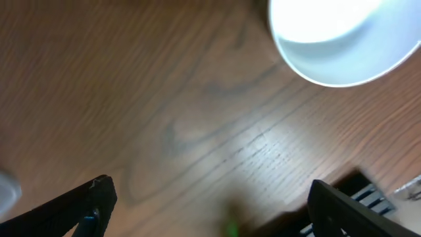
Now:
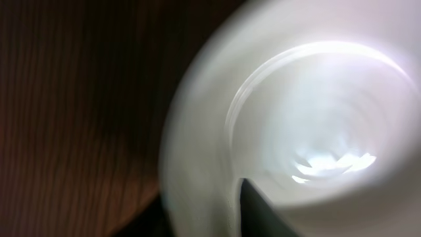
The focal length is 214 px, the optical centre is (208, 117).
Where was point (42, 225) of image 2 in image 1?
[121, 22]
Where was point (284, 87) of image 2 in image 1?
out of view
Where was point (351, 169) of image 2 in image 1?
[326, 35]
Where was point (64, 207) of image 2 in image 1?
[146, 13]
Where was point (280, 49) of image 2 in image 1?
out of view
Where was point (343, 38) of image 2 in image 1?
out of view
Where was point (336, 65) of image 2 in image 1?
out of view
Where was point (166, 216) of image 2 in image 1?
on the gripper
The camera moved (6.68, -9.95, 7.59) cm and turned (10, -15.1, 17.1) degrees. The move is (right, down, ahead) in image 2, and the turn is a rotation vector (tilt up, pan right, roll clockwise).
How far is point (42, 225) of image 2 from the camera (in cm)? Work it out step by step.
Same point in image 1: (121, 22)
Lens distortion: small
With the camera's turn undone = (121, 22) rotated by (-10, 15.1, -17.1) degrees = (168, 87)
Parallax in y = 87 - 225 = -138 px
Pixels from centre = 87 - 117 = -30 px
Depth = (focal length × move down - pixels from centre × move ahead) / parallax = (214 × (-9.95) - (-30) × 7.59) / (-138) = (-2129.3 - (-227.7)) / (-138) = -1901.6 / (-138) = 13.8 cm
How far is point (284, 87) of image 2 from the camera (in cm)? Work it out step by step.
Same point in image 1: out of view, so can't triangulate
Depth by eye ≈ 9.2 cm
